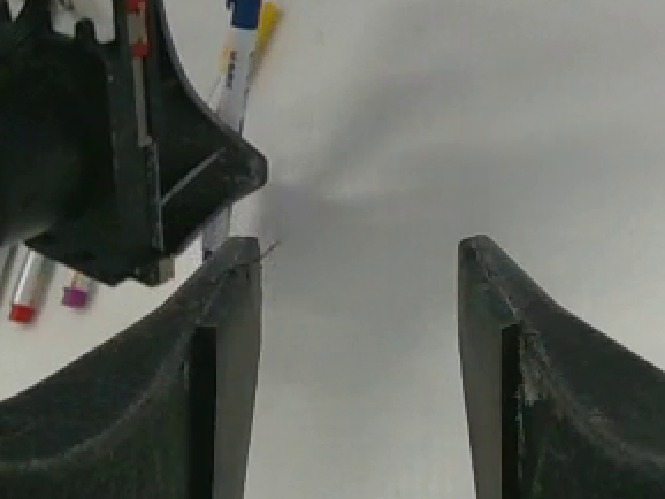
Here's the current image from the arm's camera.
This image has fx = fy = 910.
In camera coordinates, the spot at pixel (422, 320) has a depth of 35.1 cm.
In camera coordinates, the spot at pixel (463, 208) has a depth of 35.8 cm.
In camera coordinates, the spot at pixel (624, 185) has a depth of 33.6 cm.
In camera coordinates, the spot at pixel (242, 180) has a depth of 35.5 cm.
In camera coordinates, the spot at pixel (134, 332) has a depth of 10.5 cm.
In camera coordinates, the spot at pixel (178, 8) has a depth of 45.2 cm.
